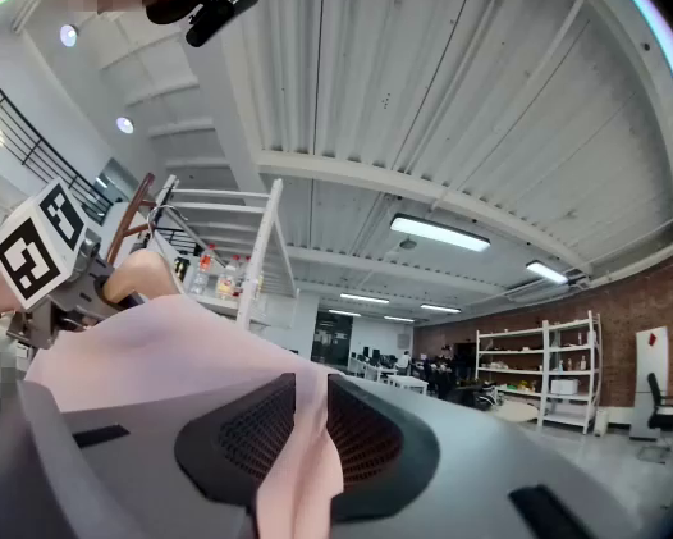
Operator: Need the farther of the surface at (312, 195) and the surface at (236, 159) from the camera. Tell me briefly.
Robot: It would be the surface at (312, 195).
Operator: I need the actual distance from the surface at (312, 195) to the surface at (181, 193), not the on-screen one. Tell me briefly.
Robot: roughly 1.44 m
Operator: Guess how far the surface at (269, 432) is from the lens. Tell me briefly.
Robot: Estimated at 0.07 m.
Operator: camera distance: the surface at (383, 214) less than the surface at (232, 138)? Return a boolean.
Robot: false
Operator: Tell me the distance between the surface at (383, 214) and the surface at (256, 146). Tell me briefly.
Robot: About 1.48 m.
Operator: Depth check: which is nearer the camera, the surface at (181, 193) or the surface at (256, 146)? Tell me briefly.
Robot: The surface at (181, 193), by the look of it.
Operator: Straight-line distance, the surface at (232, 138) to the surface at (269, 432)? Tell me briefly.
Robot: Just about 1.67 m.
